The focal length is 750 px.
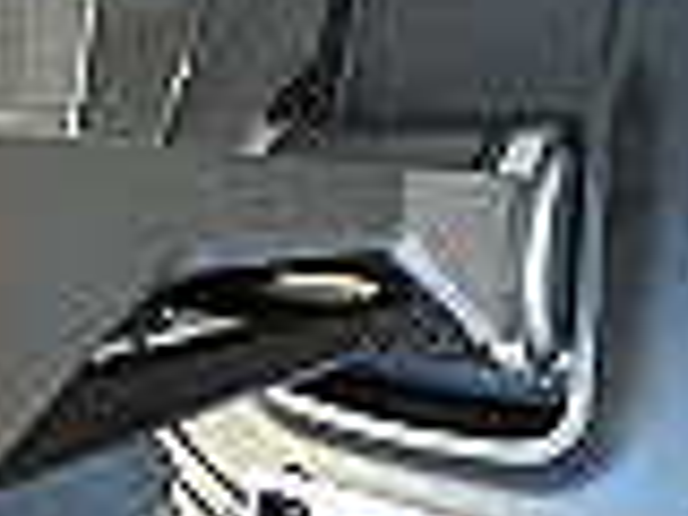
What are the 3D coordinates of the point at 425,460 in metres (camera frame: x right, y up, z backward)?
(0.050, -0.123, -0.469)

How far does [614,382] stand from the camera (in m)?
0.41

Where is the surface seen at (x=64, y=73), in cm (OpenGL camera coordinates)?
(-38.4, 25.5, -102.2)

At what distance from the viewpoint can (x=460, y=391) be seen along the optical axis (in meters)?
0.48

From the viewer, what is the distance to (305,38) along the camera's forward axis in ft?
1.74

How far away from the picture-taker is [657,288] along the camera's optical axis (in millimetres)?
404

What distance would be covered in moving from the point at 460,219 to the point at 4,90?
0.98 m

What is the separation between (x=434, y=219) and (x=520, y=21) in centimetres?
25.6

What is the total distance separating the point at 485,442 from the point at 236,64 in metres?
0.33

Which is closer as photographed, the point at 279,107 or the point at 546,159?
the point at 546,159

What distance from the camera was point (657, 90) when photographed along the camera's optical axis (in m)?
0.41

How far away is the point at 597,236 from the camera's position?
0.39 meters

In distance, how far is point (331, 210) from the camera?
0.23 metres

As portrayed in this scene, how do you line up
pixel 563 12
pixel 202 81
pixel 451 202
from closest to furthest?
pixel 451 202 < pixel 563 12 < pixel 202 81

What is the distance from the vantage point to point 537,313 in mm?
372

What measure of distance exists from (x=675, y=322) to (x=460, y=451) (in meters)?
0.14

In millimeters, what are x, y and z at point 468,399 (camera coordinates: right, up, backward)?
(77, -87, -470)

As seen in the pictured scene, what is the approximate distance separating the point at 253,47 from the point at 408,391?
0.27 meters

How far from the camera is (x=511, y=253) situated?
0.36 m

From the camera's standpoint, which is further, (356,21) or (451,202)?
(356,21)

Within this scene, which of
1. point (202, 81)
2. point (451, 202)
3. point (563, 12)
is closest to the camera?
point (451, 202)

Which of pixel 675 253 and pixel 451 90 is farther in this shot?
pixel 451 90

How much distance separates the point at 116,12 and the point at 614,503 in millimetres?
520
